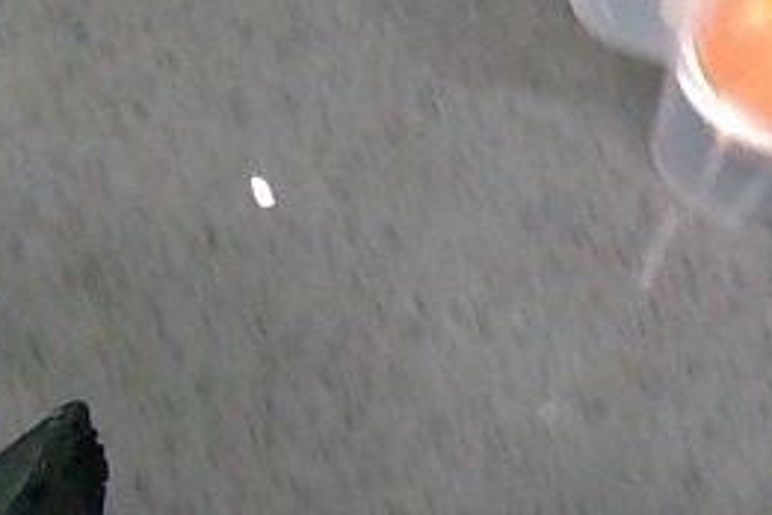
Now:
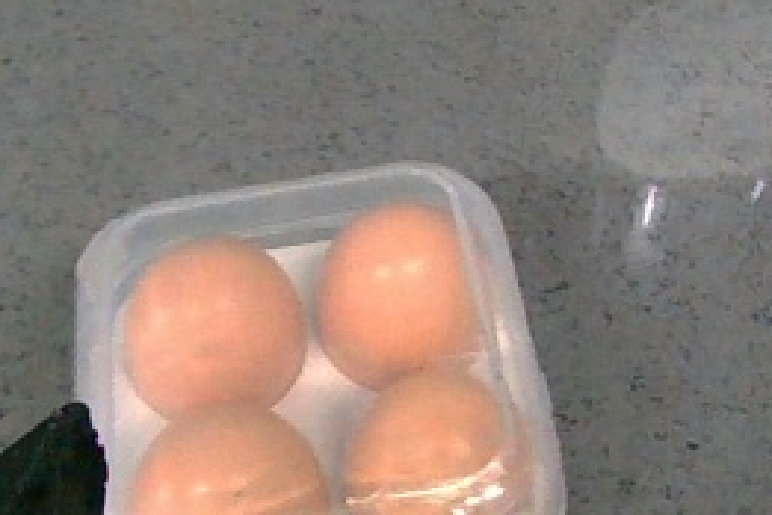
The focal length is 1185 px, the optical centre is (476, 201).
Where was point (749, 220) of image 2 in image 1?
out of view
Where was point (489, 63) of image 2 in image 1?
out of view
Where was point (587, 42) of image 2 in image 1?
out of view
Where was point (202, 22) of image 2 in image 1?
out of view
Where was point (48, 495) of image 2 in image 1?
on the gripper
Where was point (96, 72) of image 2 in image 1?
out of view
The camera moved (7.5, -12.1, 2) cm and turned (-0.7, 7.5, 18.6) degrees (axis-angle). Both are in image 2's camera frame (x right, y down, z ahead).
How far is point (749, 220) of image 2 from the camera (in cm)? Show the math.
In image 1: out of view, so can't triangulate
Estimated depth ≈ 35.4 cm
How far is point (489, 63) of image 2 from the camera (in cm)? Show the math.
In image 1: out of view, so can't triangulate
Estimated depth ≈ 39.1 cm
